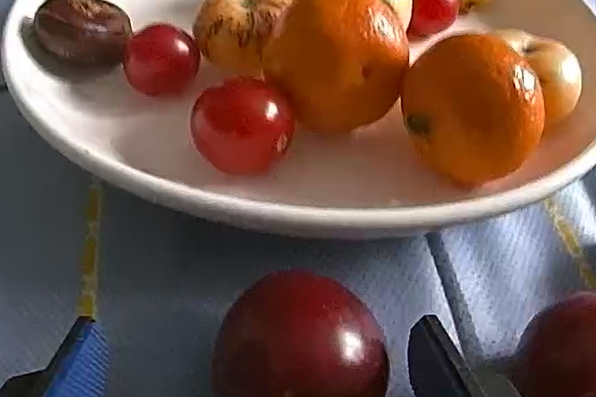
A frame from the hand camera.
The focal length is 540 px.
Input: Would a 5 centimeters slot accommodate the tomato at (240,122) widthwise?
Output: yes
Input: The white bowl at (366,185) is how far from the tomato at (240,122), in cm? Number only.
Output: 4.5
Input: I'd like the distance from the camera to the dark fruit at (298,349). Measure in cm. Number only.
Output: 10.6
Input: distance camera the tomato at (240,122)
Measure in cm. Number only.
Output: 15.3
